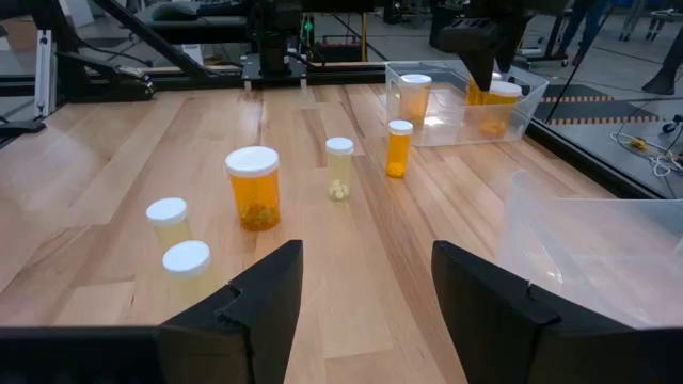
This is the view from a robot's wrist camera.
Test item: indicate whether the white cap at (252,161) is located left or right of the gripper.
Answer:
Left.
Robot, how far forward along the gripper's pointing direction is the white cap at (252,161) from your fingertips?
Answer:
19.3 cm.
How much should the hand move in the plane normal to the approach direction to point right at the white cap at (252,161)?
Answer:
8.7 cm to the left, then 2.3 cm down.
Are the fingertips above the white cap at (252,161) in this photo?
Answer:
No.
